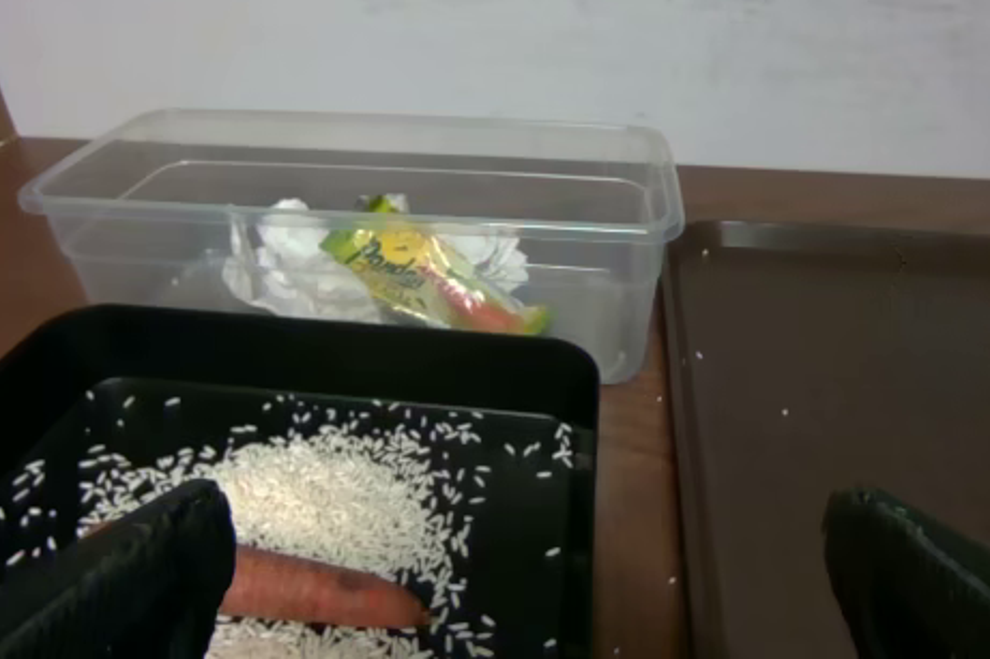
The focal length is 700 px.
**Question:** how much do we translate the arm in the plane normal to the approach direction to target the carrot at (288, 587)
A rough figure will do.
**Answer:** Aligning the claw with the carrot at (288, 587) in the end effector's frame takes 8 cm to the left and 14 cm down.

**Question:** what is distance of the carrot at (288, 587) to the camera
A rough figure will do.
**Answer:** The range from the camera to the carrot at (288, 587) is 25 cm.

